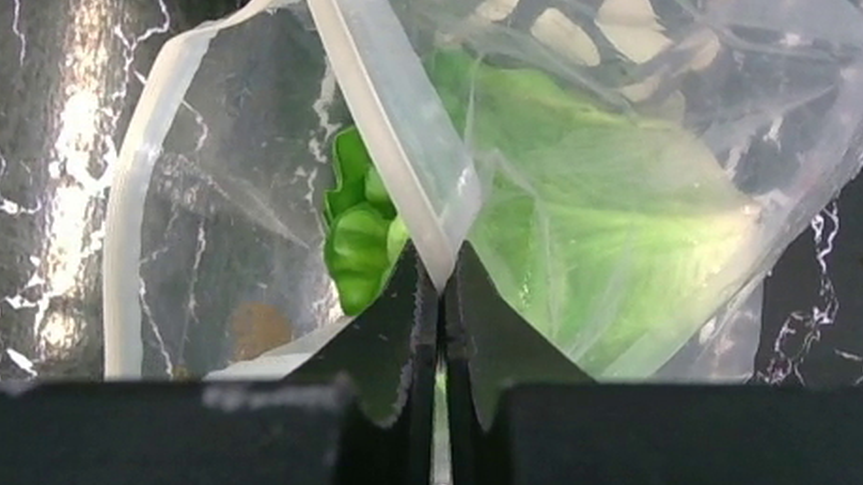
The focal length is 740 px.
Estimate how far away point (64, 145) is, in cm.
30.9
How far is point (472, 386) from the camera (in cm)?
7.7
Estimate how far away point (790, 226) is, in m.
0.353
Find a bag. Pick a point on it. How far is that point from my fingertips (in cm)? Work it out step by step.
Where the fingertips would meet: at (440, 254), depth ≈ 14.9 cm
Bag: at (627, 113), depth ≈ 33.0 cm
Ahead = object depth − fingertip depth = 33.0 − 14.9 = 18.1 cm
Right of the fingertips ≈ 8.1 cm
Down from the fingertips ≈ -3.9 cm
Straight-line distance = √(ahead² + right² + down²) = √(18.1² + 8.1² + (-3.9)²) = 20.2 cm
